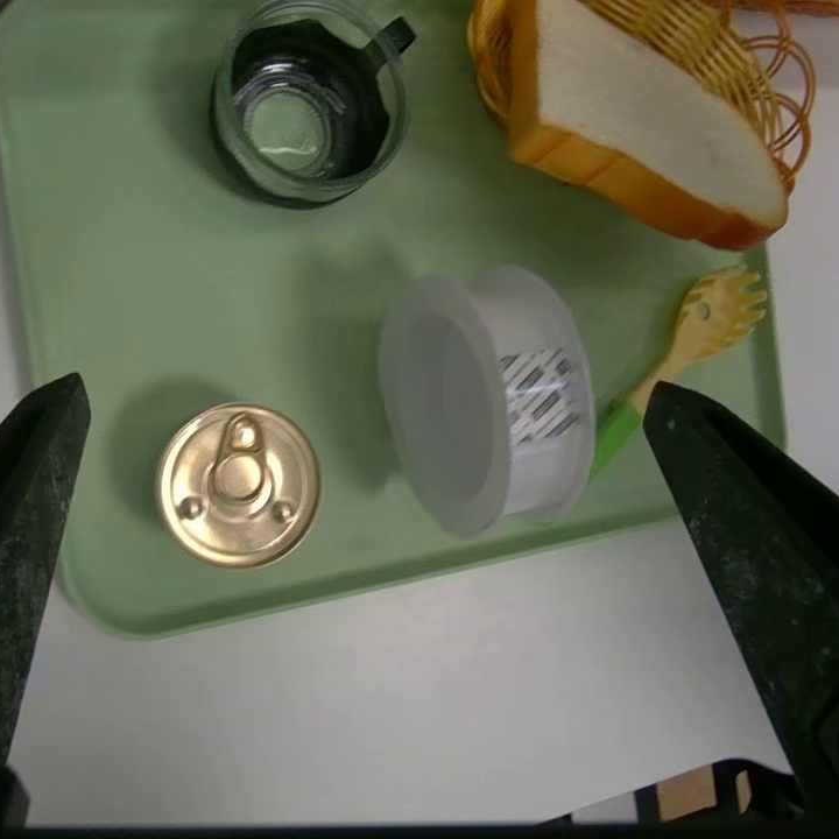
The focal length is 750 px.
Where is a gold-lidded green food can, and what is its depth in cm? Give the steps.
Position in the image: (240, 467)
Opposite edges: (237, 403), (237, 568)
Size in pixels = 568 − 403 = 165 px
Actual size ≈ 6.4 cm
Depth = focal length × actual size / size in pixels = 750 × 6.4 / 165 = 29.1 cm
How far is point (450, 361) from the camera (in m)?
0.29
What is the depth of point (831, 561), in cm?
8.5
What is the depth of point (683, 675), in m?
0.40
